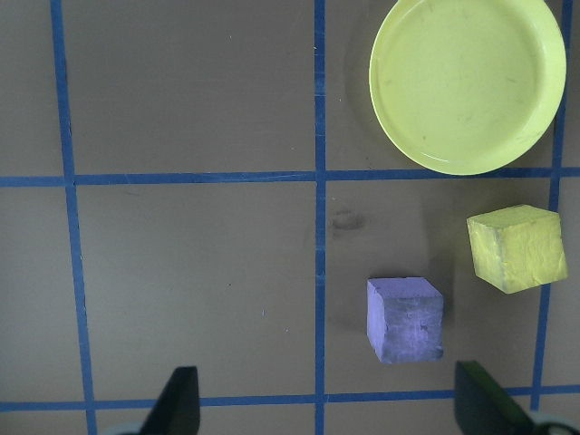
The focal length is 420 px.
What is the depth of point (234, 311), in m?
0.432
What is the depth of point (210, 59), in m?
0.391
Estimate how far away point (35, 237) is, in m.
0.412
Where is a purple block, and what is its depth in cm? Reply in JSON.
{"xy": [406, 318], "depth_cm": 37.7}
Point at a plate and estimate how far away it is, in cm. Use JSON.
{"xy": [465, 82], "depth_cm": 40.1}
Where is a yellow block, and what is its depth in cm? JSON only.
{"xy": [517, 247], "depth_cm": 36.9}
